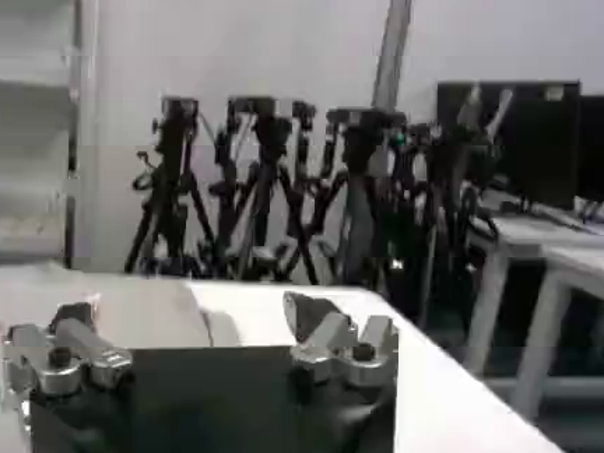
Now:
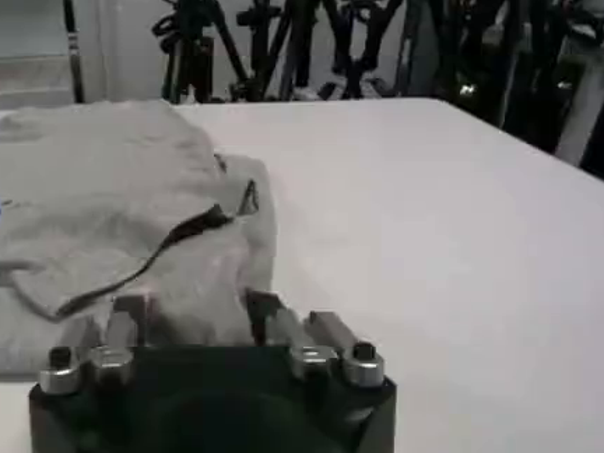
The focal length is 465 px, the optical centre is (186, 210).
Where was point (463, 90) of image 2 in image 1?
[394, 265]
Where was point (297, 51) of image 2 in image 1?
[257, 219]
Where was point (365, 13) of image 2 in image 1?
[314, 188]
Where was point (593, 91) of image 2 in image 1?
[495, 274]
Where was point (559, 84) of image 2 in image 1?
[468, 267]
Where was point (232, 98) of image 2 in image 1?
[199, 254]
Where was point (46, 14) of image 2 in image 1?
[42, 158]
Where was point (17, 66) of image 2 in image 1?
[7, 207]
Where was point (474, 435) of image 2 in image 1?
out of view
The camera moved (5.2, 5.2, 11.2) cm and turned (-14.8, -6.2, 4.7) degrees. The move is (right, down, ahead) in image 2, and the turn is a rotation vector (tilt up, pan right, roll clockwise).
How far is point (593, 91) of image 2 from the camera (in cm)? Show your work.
Match in image 1: (495, 274)
Lens distortion: too large to triangulate
Estimated depth ≈ 104.5 cm
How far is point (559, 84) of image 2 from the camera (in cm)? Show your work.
Match in image 1: (468, 267)
Lens distortion: too large to triangulate
Estimated depth ≈ 103.8 cm
